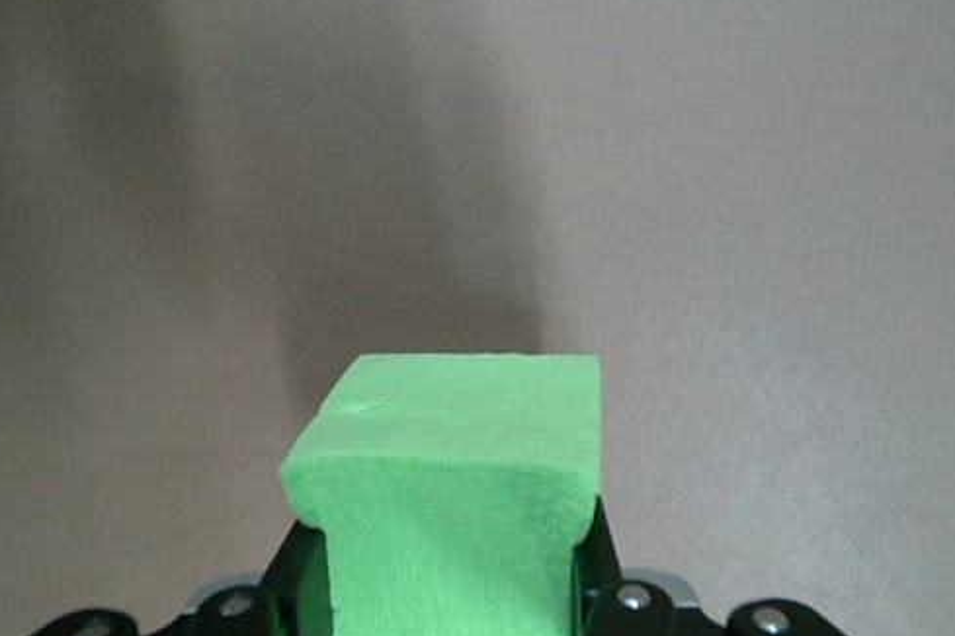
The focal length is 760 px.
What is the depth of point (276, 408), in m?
0.240
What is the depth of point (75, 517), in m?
0.245
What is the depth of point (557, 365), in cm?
17.7
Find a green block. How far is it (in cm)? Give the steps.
Position in the image: (446, 469)
Edges: (327, 538), (581, 538)
Apparent size = 581 - 327 = 254 px
True size ~ 4.6 cm
Distance = focal length * true size / apparent size = 760 * 4.6 / 254 = 13.8 cm
